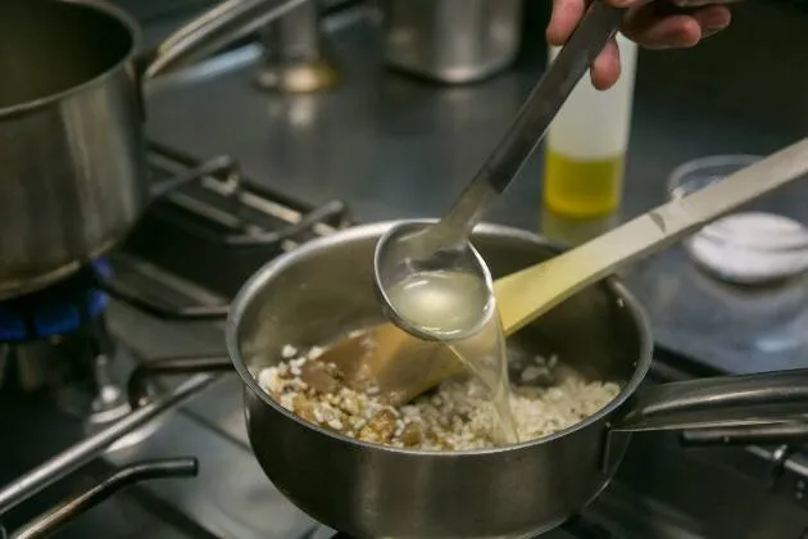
Less than 150 centimeters between the lens and the ladle bowl @ x=426, y=258? Reply YES or NO. Answer: YES
What's the range from the camera to the pot rim @ x=378, y=231? Answer in cm. Answer: ~89.9 centimeters
the depth at the spot at pixel x=252, y=179? Answer in cm. Answer: ~107.0 centimeters
Give the 3D distance separating the pot rim @ x=378, y=231 and the ladle bowl @ x=426, y=258. Answer in cm. Answer: ~3.5 centimeters
Depth to the spot at pixel x=181, y=416, please. Answer in cm. Answer: ~91.9 centimeters
